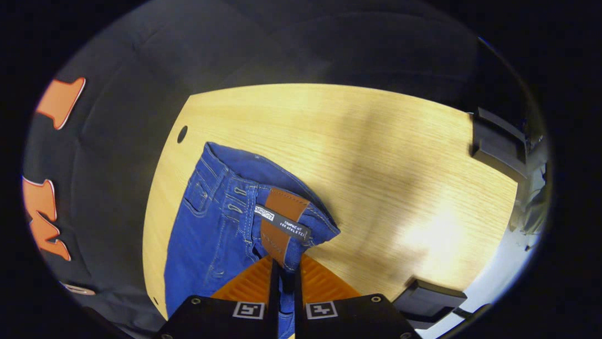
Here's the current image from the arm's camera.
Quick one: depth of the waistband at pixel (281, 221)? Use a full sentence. By my estimate, the waistband at pixel (281, 221) is 12.7 cm from the camera.
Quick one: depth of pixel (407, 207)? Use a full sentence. By my estimate, pixel (407, 207) is 13.6 cm from the camera.
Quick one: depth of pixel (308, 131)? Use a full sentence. By my estimate, pixel (308, 131) is 21.0 cm from the camera.
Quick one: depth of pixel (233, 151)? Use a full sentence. By my estimate, pixel (233, 151) is 25.4 cm from the camera.
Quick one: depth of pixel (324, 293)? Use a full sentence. By my estimate, pixel (324, 293) is 7.4 cm from the camera.
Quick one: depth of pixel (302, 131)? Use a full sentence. By my estimate, pixel (302, 131) is 21.4 cm from the camera.
